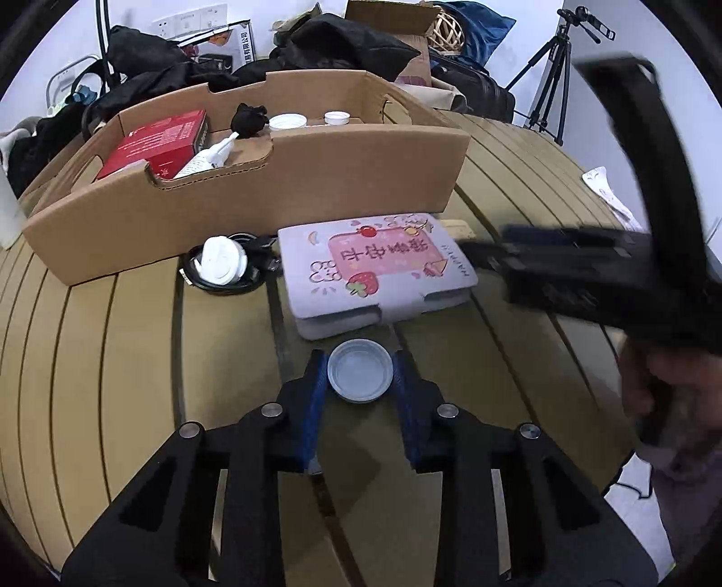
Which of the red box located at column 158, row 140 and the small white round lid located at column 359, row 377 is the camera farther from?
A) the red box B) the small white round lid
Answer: A) the red box
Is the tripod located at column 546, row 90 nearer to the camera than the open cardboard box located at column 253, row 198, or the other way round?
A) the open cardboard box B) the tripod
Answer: A) the open cardboard box
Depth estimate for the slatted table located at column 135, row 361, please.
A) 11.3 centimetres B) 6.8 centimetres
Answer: A) 11.3 centimetres
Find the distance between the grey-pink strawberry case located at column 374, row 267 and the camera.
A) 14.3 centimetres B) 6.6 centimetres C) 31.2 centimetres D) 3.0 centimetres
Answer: A) 14.3 centimetres
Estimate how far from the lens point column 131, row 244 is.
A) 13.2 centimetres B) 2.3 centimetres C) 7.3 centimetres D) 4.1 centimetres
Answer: A) 13.2 centimetres
